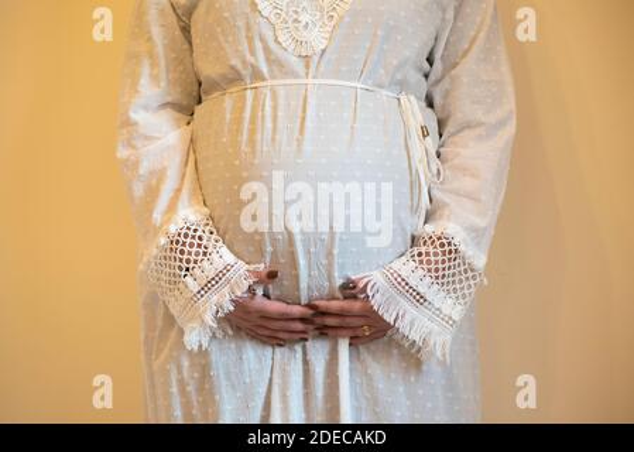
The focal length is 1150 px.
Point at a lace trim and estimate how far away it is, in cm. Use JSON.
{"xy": [198, 277], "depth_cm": 153.4}
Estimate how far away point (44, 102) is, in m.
1.996
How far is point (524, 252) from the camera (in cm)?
189.0
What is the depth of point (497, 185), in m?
1.615
